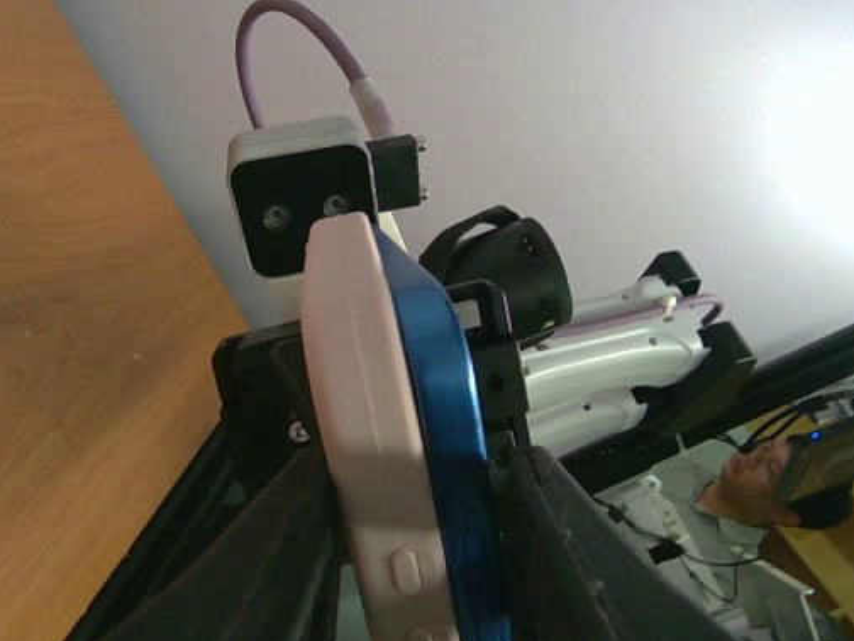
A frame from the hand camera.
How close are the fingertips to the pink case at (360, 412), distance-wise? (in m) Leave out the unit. 0.022
